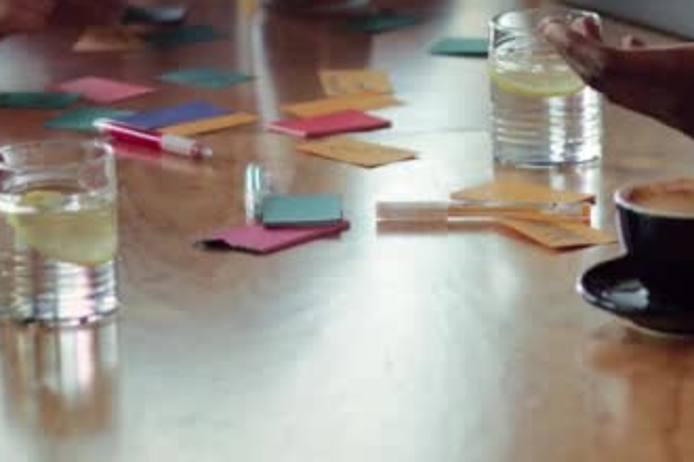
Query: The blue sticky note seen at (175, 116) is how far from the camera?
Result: 2.04 m
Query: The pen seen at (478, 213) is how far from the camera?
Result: 1.78 m
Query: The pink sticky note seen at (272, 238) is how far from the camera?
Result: 1.74 m
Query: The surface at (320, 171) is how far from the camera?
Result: 1.89 m
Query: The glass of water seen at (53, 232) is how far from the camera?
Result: 1.62 m
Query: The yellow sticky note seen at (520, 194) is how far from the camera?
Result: 1.81 m
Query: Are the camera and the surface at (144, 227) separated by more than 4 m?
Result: nope
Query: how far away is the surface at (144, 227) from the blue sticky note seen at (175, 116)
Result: 0.27 m
